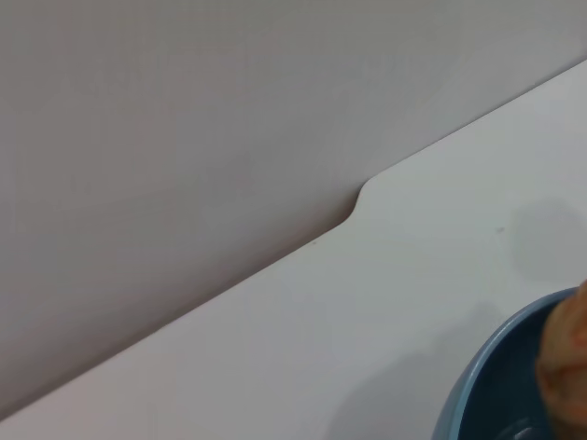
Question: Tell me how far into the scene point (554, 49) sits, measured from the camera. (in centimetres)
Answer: Around 54.8 cm

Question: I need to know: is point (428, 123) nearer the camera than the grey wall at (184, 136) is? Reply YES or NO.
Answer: NO

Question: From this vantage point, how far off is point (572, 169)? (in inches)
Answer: Around 18.6 in

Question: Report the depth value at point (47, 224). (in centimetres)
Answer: Around 26.8 cm

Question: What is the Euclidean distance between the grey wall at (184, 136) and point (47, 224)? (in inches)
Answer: Around 3.1 in

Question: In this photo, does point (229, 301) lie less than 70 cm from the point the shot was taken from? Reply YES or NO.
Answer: YES

